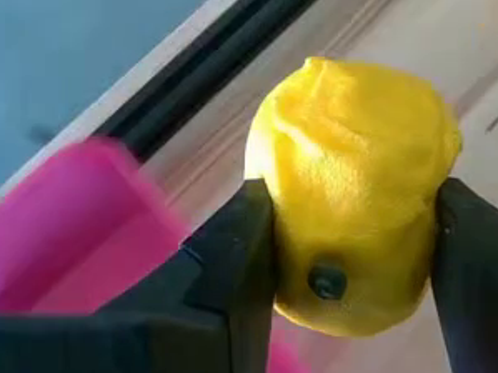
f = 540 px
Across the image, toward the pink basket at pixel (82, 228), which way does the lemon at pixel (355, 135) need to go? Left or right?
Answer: Left.
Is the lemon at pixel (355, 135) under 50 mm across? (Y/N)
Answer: Y.
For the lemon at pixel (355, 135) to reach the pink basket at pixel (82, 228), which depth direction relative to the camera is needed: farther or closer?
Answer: Farther.
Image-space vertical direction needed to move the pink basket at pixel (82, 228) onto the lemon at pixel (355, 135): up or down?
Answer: Up.
